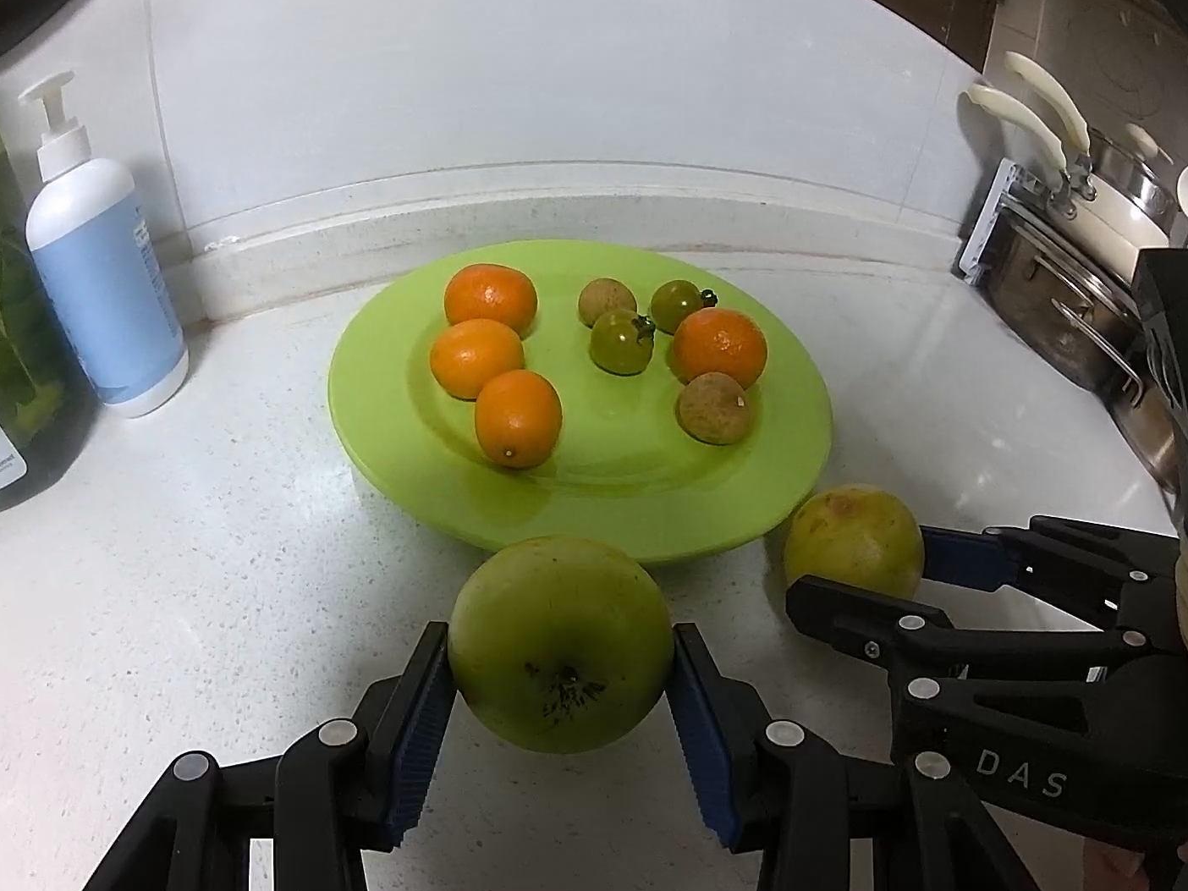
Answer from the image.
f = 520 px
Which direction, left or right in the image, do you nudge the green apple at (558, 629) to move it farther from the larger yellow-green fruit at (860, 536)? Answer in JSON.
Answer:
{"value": "left"}
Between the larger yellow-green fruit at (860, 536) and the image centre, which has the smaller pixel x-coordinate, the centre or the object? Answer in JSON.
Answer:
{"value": "the centre"}
